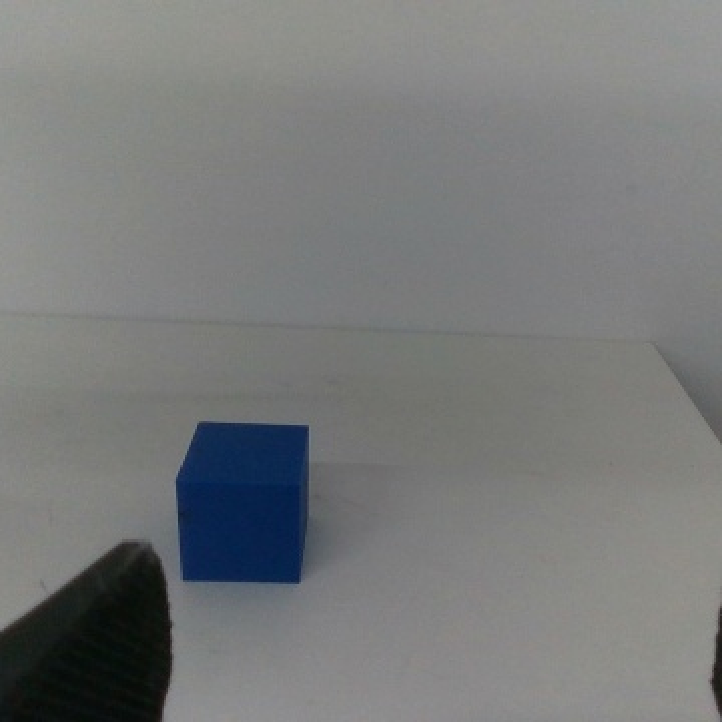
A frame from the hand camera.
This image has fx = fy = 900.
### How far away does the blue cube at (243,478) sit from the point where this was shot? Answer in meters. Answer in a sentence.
The scene depth at the blue cube at (243,478) is 0.373 m.

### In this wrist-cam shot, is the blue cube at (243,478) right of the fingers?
no

